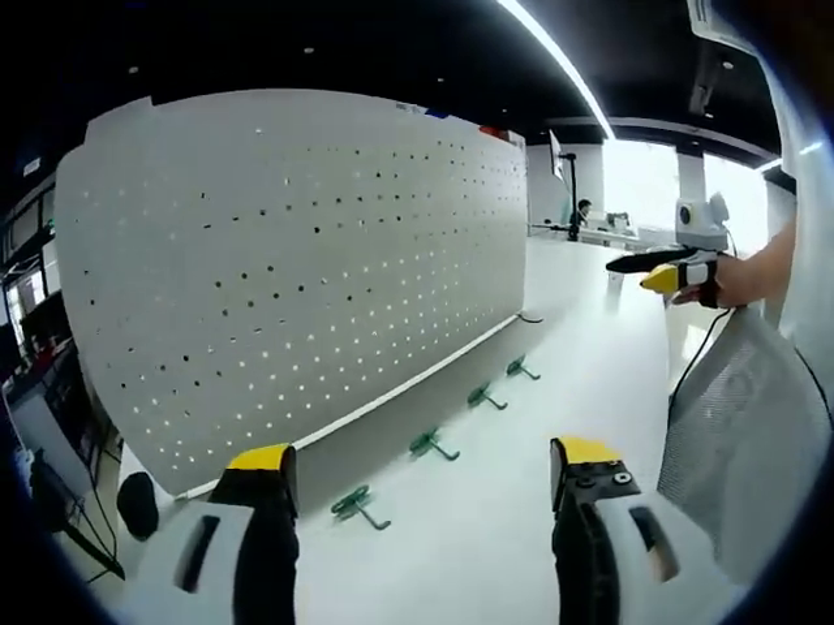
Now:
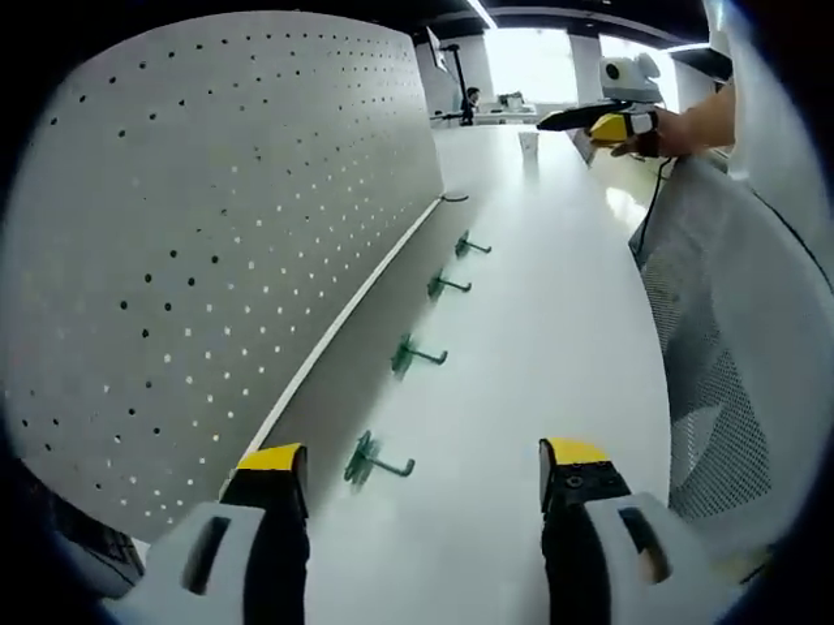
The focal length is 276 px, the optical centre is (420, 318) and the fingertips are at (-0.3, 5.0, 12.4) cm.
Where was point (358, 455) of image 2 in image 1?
[350, 499]
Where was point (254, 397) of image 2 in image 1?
[294, 423]
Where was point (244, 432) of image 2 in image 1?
[272, 443]
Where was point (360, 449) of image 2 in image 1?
[354, 496]
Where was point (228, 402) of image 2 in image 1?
[272, 416]
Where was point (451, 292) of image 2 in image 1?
[487, 406]
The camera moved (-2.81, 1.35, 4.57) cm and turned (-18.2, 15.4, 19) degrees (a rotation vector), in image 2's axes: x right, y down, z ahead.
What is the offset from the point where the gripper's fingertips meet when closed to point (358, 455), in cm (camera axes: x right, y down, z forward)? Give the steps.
Match in image 1: (350, 499)
Lens distortion: too large to triangulate
Depth by eye ≈ 18.5 cm
Right of the camera ≈ -4.7 cm
Down from the camera ≈ 10.3 cm
From the fingertips = (right, down, depth) - fingertips = (-4.7, 10.3, 18.5) - (-0.3, 5.0, 12.4) = (-4.4, 5.3, 6.1) cm
Would the fingertips close on that exact spot? no
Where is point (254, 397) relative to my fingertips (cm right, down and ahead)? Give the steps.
Match in image 1: (294, 423)
Lens distortion: too large to triangulate
Depth by eye ≈ 21.0 cm
Right of the camera ≈ -15.1 cm
Down from the camera ≈ 7.2 cm
From the fingertips = (right, down, depth) - fingertips = (-15.1, 7.2, 21.0) - (-0.3, 5.0, 12.4) = (-14.8, 2.2, 8.6) cm
Would the fingertips close on that exact spot? no
